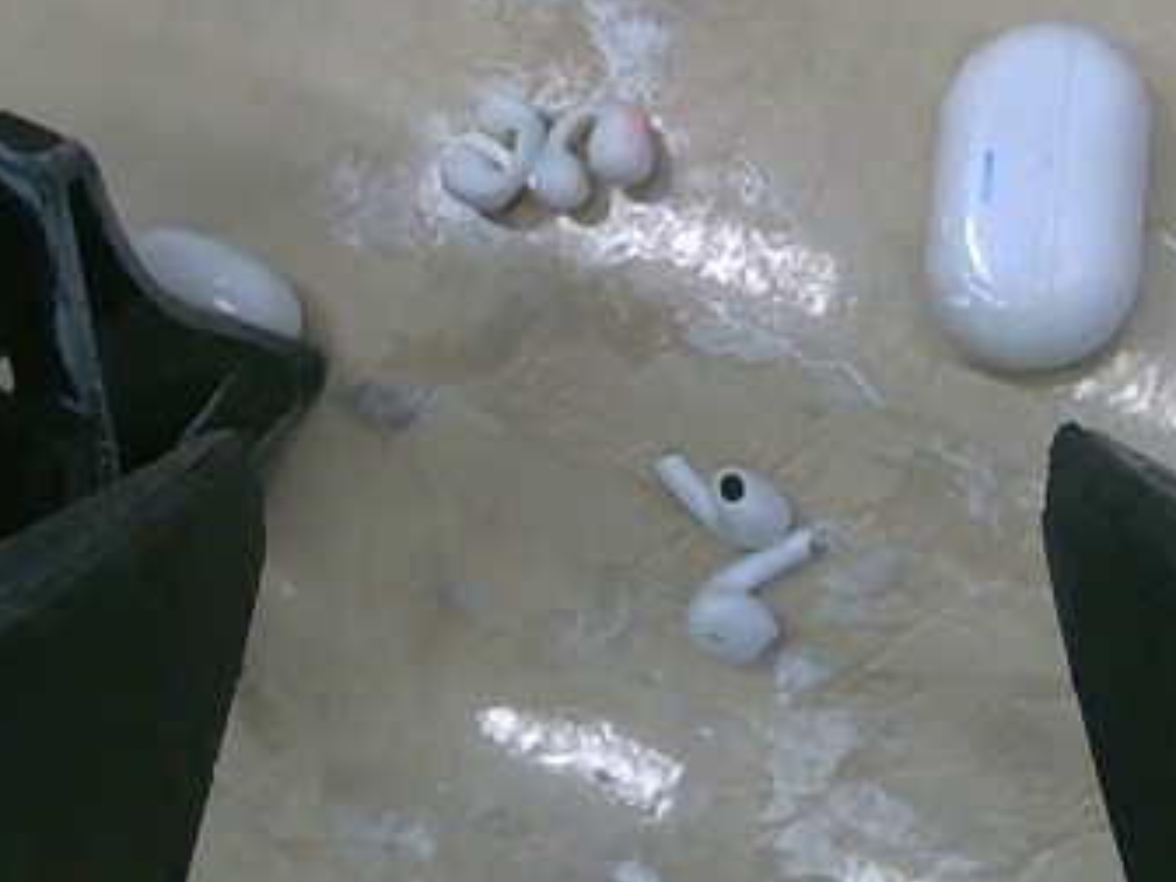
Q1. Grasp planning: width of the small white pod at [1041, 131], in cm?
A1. 3.8 centimeters

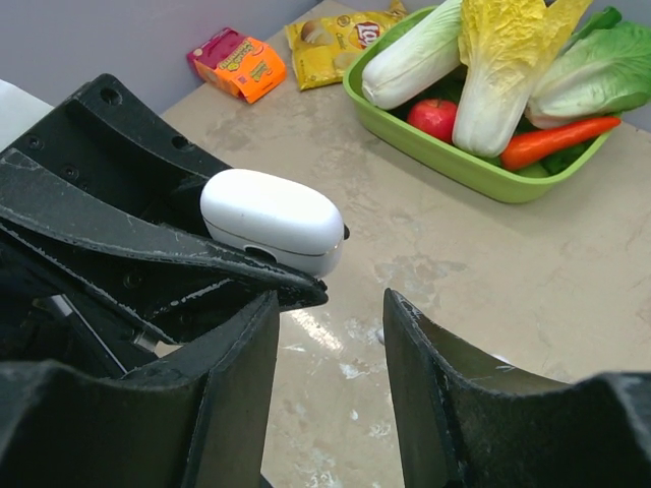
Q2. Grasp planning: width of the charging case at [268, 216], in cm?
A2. 3.0 centimeters

